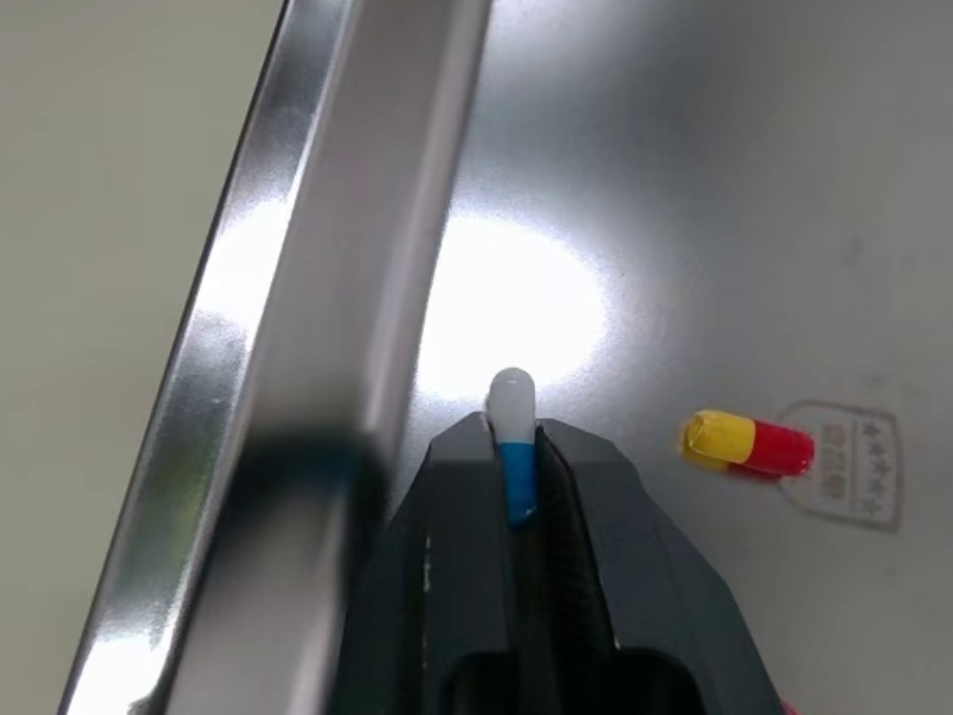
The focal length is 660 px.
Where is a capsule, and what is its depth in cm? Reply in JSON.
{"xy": [723, 436], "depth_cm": 10.8}
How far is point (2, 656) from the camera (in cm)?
10.0
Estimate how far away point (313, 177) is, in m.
0.10
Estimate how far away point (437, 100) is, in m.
0.13
